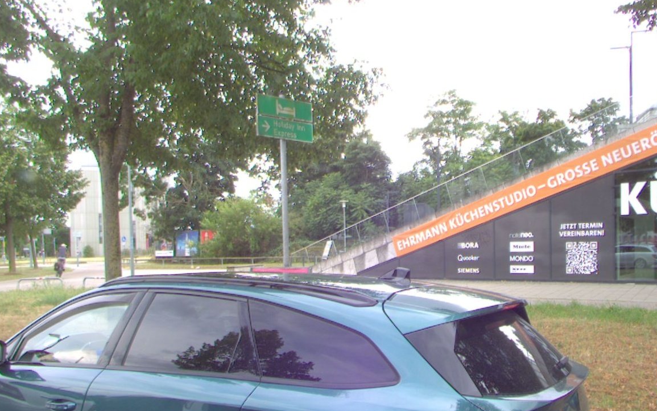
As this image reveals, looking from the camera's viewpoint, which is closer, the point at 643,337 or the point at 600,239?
the point at 643,337

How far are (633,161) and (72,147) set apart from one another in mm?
15049

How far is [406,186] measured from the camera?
5279 cm

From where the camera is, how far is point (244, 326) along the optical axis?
3522 mm

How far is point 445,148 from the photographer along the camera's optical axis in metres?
51.1

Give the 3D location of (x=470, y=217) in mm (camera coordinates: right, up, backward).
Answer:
(5147, -412, -19844)

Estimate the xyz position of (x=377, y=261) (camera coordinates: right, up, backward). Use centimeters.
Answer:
(203, -218, -2241)

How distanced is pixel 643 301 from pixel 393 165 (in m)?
45.8

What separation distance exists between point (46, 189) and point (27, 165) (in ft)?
9.37

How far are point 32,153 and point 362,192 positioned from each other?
26.8 metres

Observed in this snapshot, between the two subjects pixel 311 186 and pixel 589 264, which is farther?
pixel 311 186

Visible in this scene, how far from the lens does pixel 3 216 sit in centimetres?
3791

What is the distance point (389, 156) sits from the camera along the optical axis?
177ft

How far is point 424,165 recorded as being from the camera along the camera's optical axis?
54492mm

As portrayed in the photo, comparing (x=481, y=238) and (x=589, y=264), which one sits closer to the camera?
(x=589, y=264)

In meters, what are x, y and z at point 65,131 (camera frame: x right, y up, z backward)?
(-4.26, 1.13, -9.65)

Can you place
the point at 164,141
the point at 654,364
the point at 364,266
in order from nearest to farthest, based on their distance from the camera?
1. the point at 654,364
2. the point at 164,141
3. the point at 364,266

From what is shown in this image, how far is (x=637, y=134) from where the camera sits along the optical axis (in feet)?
53.9

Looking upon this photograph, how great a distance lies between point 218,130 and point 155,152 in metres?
1.10

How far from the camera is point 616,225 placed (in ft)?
54.9

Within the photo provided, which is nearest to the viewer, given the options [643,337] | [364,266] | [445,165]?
[643,337]

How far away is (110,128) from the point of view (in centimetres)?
896

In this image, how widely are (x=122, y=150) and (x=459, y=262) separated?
13.9 m
